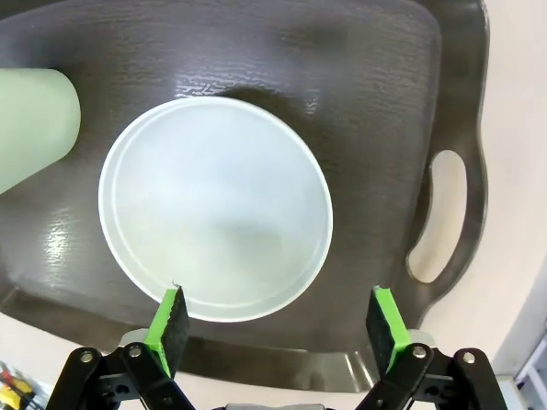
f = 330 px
the spot at pixel x=30, y=340 distance from viewpoint: 29.4 cm
estimated depth of the white bowl @ x=216, y=206: 19.9 cm
spatial distance the white bowl @ x=216, y=206 to the spot at pixel x=165, y=245: 3.9 cm
front-most of the spot at pixel x=479, y=93, the spot at pixel x=165, y=245: the spot at pixel x=479, y=93
depth order the spot at pixel x=518, y=214 vs the spot at pixel x=326, y=247 - farther: the spot at pixel x=518, y=214
